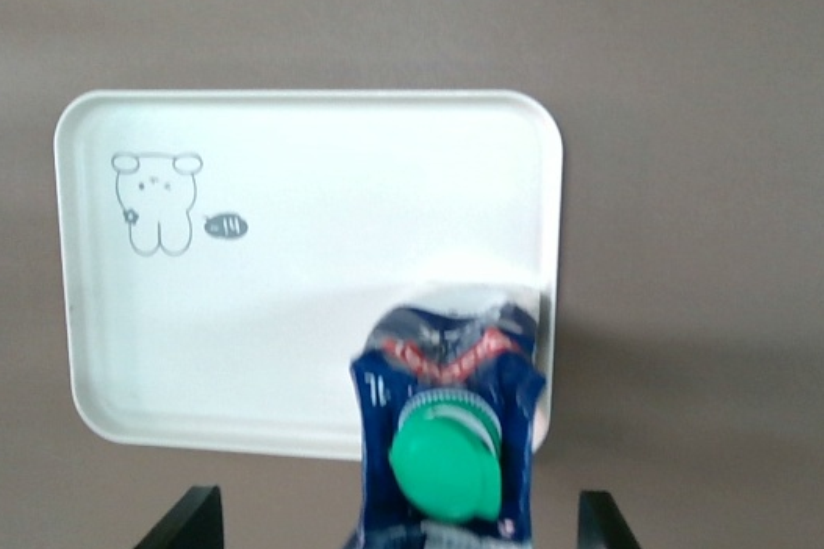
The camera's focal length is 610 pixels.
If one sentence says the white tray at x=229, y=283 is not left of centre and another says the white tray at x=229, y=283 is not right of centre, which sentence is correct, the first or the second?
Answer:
the second
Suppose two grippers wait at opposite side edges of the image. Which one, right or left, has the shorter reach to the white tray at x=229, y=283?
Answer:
left
